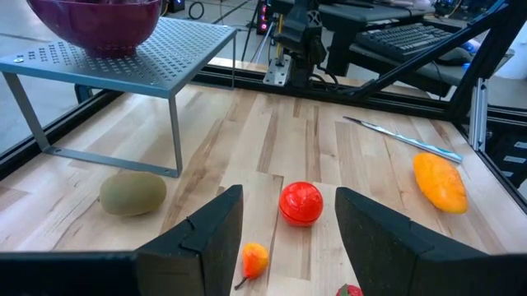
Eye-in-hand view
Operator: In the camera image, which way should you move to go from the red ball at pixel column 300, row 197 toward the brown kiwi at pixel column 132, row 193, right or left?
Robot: Left
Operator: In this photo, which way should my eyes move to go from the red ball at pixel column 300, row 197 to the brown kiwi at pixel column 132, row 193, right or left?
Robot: Left
